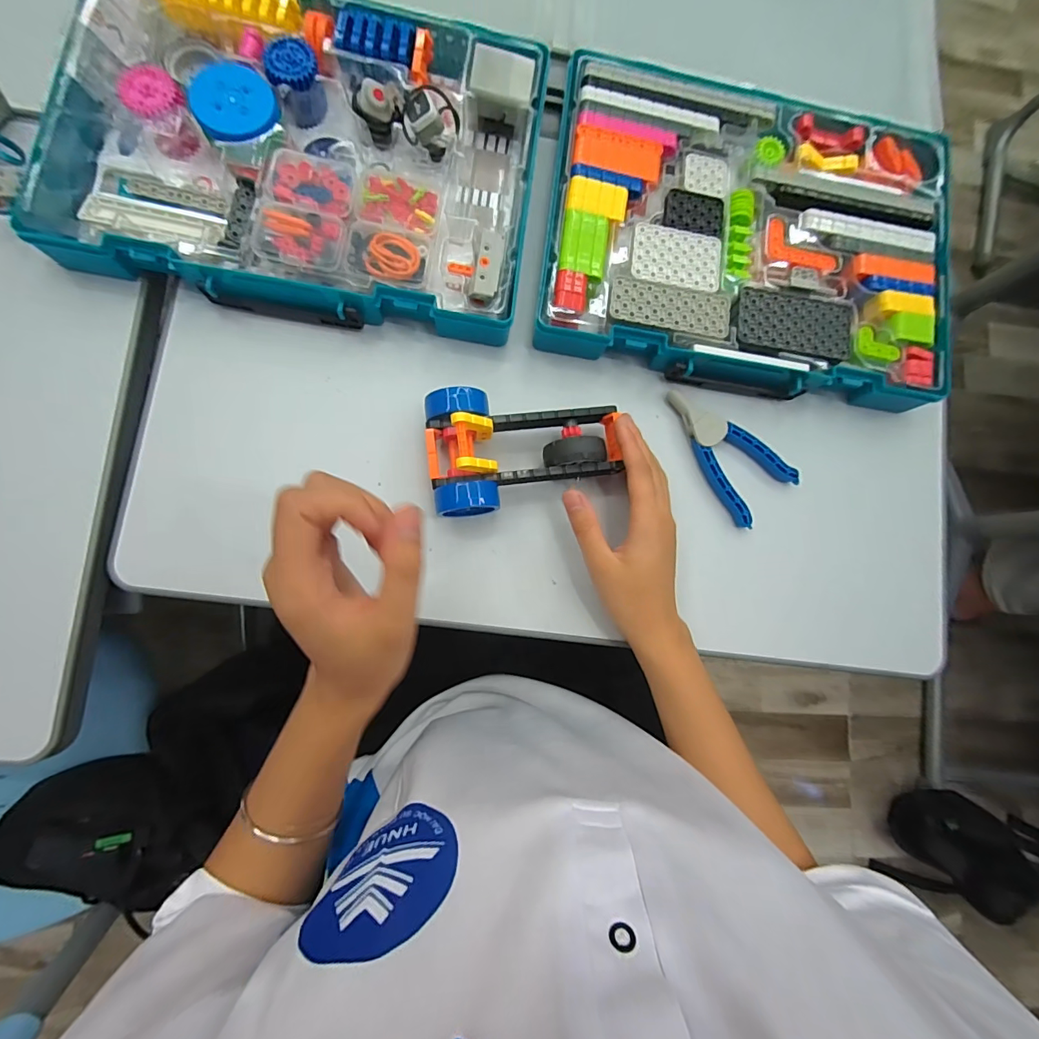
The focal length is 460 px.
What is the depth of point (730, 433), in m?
0.39
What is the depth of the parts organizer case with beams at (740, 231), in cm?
40.9
